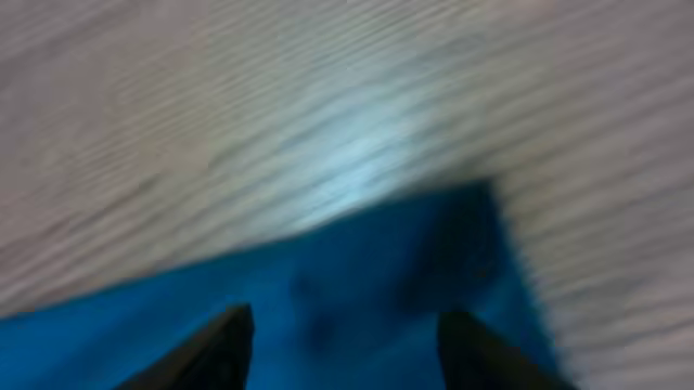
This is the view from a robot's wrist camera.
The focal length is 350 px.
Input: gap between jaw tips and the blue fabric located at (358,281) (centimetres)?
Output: 6.7
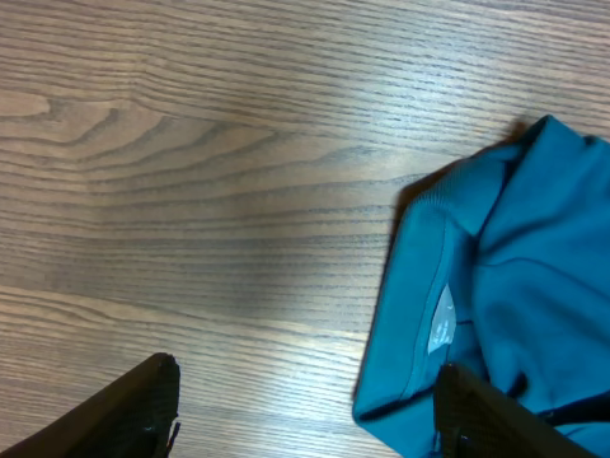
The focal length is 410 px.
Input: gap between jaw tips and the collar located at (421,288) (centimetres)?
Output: 16.9
